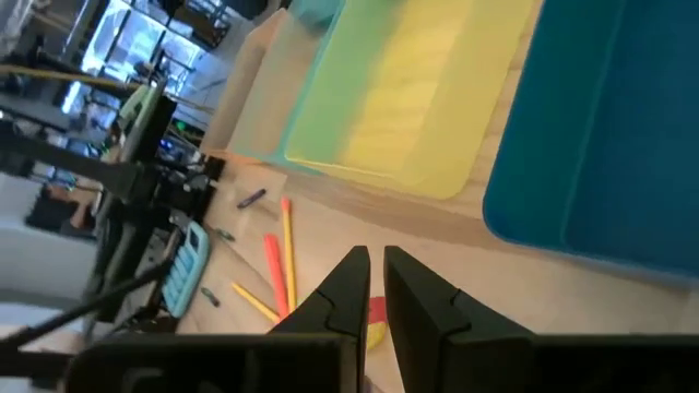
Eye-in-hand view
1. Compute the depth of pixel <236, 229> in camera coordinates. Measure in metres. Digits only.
0.572
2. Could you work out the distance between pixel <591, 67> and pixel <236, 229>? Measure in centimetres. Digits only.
50.3
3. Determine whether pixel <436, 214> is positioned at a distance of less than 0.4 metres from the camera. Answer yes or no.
yes
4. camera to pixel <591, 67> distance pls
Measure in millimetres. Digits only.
207
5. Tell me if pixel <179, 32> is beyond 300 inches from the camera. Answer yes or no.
no
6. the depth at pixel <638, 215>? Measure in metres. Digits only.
0.175
